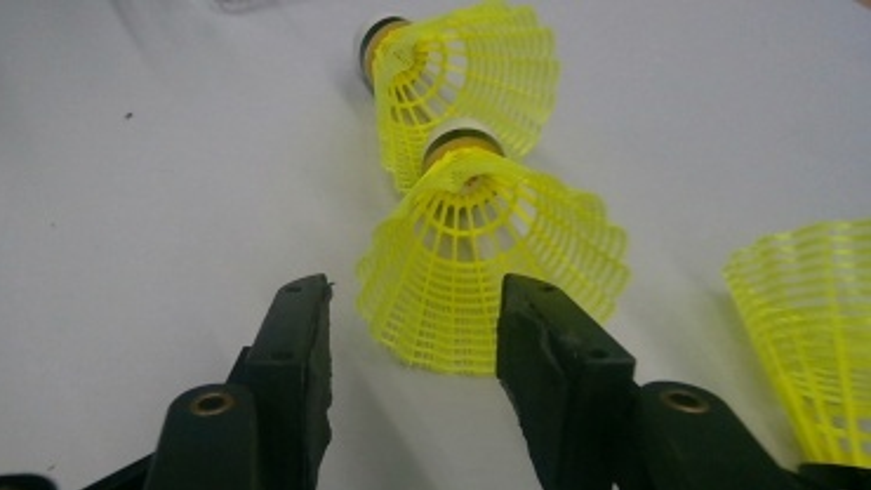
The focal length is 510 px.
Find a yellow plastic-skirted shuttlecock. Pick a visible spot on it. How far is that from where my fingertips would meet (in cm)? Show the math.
Where the fingertips would meet: pixel (411, 312), depth: about 11.2 cm
Yellow plastic-skirted shuttlecock: pixel (799, 274), depth: about 13.0 cm
Ahead = object depth - fingertip depth = 13.0 - 11.2 = 1.8 cm
Right of the fingertips: about 10.0 cm
Down from the fingertips: about -0.9 cm
Distance = sqrt(ahead^2 + right^2 + down^2) = sqrt(1.8^2 + 10.0^2 + (-0.9)^2) = 10.2 cm
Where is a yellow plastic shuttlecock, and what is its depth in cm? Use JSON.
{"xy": [476, 76], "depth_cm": 17.7}
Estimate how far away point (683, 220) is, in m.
0.187
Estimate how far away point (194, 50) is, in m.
0.212
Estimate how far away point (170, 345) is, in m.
0.142
